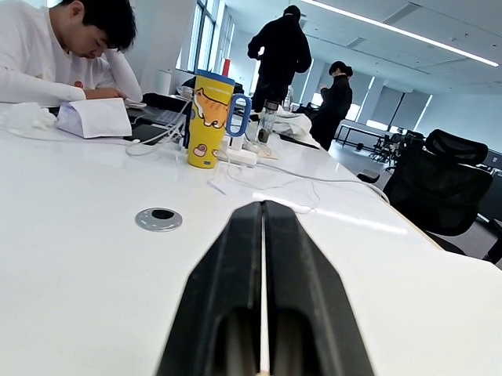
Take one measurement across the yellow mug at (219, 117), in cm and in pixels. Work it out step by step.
True span ≈ 19.9 cm
Edges: (212, 168), (225, 77)
Span in pixels = √((225 − 212)² + (168 − 77)²) = 92 px
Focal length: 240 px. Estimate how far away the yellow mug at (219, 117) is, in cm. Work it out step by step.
Depth = focal length × true span / span in pixels = 240 × 19.9 / 92 = 51.9 cm
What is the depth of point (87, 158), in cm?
44.4
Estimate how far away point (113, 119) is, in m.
0.579
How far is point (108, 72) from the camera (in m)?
1.062
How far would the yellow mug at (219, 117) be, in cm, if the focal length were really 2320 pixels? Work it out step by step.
Depth = focal length × true span / span in pixels = 2320 × 19.9 / 92 = 501.8 cm
